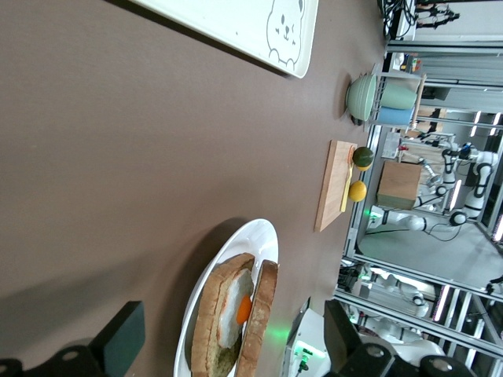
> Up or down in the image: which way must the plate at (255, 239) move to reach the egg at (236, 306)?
Down.
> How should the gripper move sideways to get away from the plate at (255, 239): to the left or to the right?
Left.
